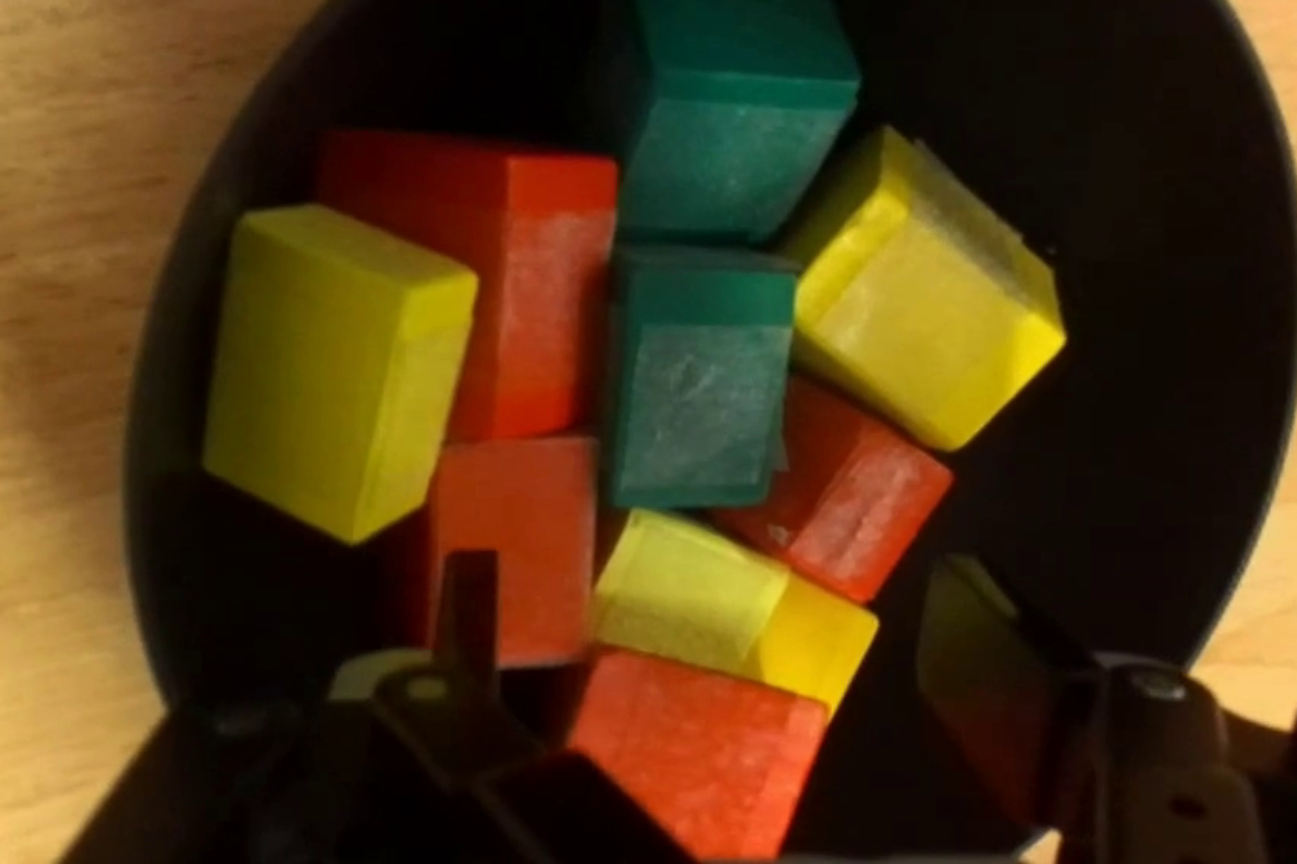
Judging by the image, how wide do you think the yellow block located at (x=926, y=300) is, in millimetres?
45 mm
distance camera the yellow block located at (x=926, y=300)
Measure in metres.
0.176 m
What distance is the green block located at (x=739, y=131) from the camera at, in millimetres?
165 mm
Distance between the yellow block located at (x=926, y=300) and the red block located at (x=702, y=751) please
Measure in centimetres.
8.1 cm
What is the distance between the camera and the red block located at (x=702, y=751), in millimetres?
187 mm
